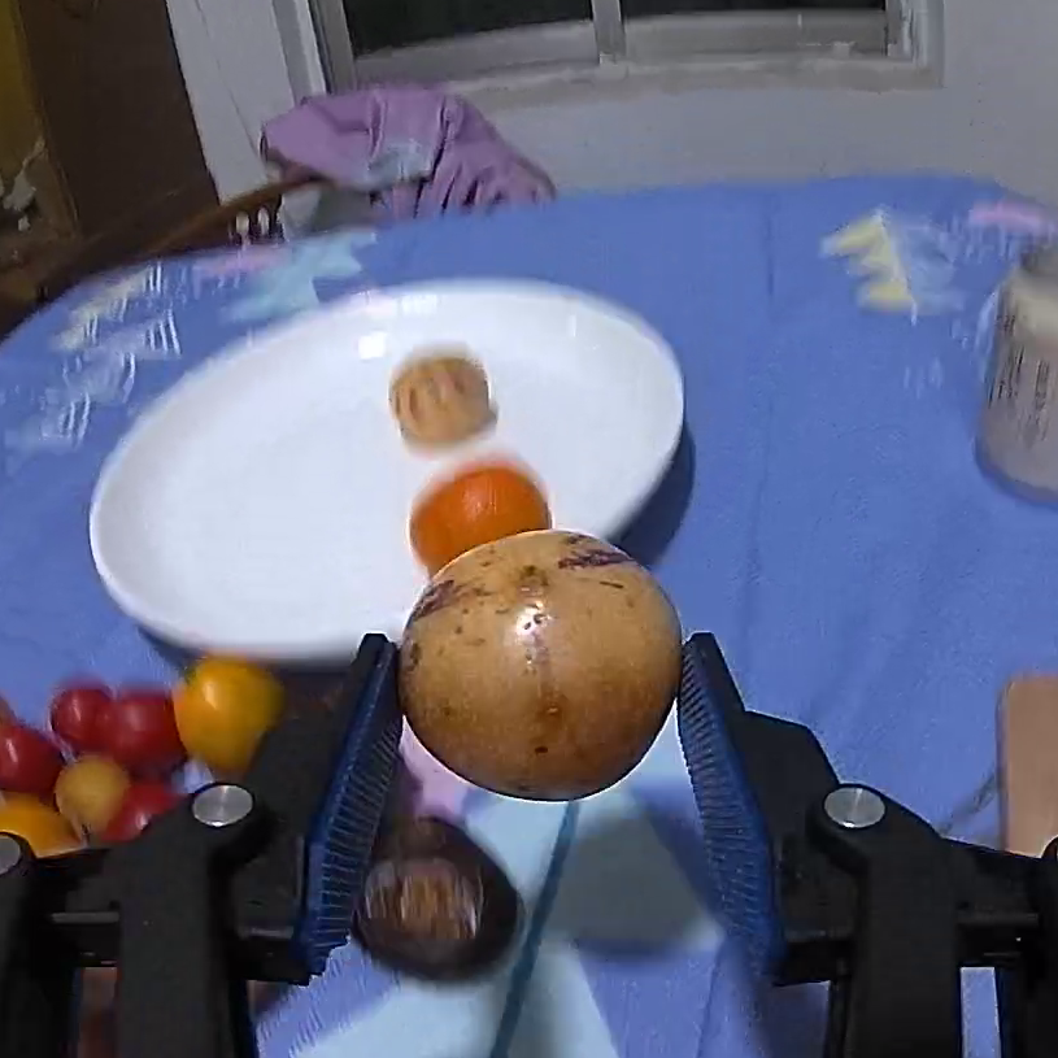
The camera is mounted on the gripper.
relative to the tan round fruit at (540,648), is the plate at (252,508) left or right in the picture? -> left
For grasp planning: is the width of the tan round fruit at (540,648) more than 0.079 m? -> no
In camera depth, does carrying the plate at (252,508) to the tan round fruit at (540,648) take it farther from the lens or closer to the lens? -> closer
